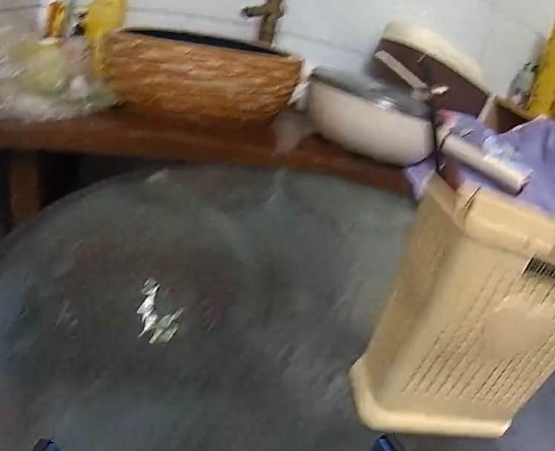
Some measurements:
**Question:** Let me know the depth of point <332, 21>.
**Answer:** The z-distance from the camera to point <332, 21> is 109.5 cm.

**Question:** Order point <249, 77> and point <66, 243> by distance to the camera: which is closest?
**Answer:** Weighing point <249, 77> against point <66, 243> for camera distance, the nearer is point <66, 243>.

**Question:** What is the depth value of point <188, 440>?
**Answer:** Along the camera's viewing axis, point <188, 440> is 23.9 cm out.

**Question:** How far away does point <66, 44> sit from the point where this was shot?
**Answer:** In camera coordinates, point <66, 44> has a depth of 84.8 cm.

